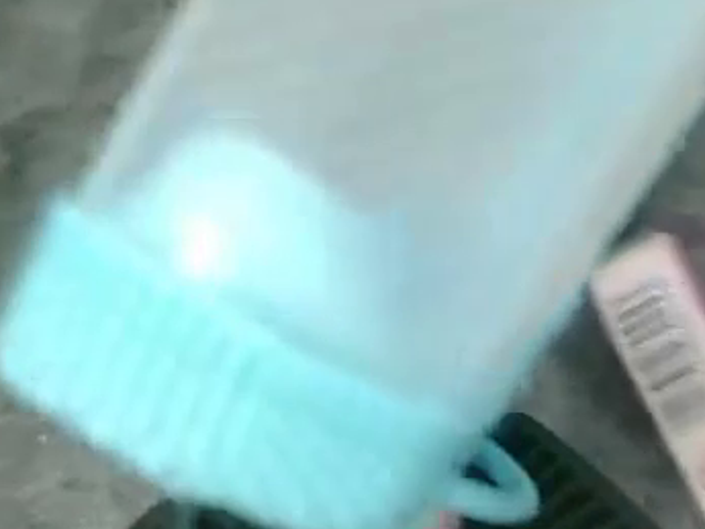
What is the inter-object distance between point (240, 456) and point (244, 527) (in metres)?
0.023

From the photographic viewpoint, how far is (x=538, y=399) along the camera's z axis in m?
0.170

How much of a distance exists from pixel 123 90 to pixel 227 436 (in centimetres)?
9.9

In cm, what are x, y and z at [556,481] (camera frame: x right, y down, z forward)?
(2.4, 2.6, 10.7)

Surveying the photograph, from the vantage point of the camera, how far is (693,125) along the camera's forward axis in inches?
6.40

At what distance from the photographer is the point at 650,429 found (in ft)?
0.563

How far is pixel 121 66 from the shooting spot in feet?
0.540

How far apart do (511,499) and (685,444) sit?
68mm

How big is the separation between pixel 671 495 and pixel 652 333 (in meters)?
0.039

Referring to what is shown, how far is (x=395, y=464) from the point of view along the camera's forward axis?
0.273ft

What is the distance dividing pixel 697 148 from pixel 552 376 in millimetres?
50

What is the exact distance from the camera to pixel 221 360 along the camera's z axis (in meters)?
0.083

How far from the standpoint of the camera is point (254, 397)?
0.082 metres

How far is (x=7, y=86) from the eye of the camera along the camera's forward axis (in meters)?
0.166

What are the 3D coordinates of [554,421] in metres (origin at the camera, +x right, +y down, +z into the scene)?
(0.038, 0.030, 0.171)

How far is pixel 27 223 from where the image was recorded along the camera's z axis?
0.556 ft

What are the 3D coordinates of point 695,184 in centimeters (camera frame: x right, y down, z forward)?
(6.3, -1.5, 16.4)
